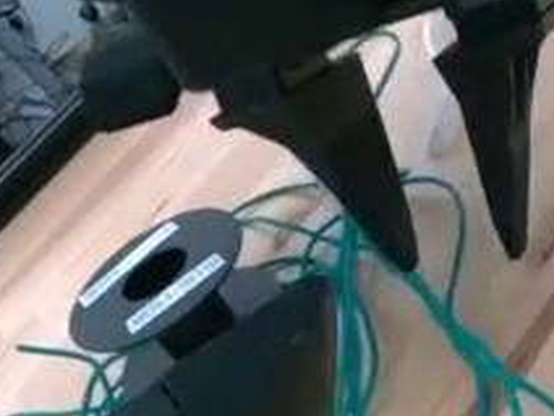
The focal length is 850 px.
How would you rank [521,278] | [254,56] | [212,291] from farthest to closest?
[212,291], [521,278], [254,56]

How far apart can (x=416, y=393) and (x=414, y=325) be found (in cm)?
2.6

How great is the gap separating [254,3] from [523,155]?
104mm

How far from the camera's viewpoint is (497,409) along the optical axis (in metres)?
0.233

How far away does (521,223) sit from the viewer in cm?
24.7

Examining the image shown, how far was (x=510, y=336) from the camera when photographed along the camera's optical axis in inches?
9.72

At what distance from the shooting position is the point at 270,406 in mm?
81

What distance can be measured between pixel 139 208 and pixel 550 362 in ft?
0.826

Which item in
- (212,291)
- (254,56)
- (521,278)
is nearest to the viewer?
(254,56)

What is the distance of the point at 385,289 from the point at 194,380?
222 mm

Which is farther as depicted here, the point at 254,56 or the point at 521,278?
the point at 521,278

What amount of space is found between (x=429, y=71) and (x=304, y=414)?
292mm

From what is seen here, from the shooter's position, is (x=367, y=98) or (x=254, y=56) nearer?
(x=254, y=56)

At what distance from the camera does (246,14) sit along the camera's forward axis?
180 millimetres

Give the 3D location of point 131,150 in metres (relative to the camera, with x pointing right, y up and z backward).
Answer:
(-0.078, 0.032, -0.488)

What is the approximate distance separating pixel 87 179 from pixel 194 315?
0.238m

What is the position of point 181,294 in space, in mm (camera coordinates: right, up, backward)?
(-30, -28, -285)

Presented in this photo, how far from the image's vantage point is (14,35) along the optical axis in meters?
2.729

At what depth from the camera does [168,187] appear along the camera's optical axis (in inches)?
17.09

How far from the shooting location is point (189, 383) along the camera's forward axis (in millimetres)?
76

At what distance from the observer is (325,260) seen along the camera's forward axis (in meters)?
0.322

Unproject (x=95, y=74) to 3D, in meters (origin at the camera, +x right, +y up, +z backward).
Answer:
(-0.054, 0.041, -0.267)
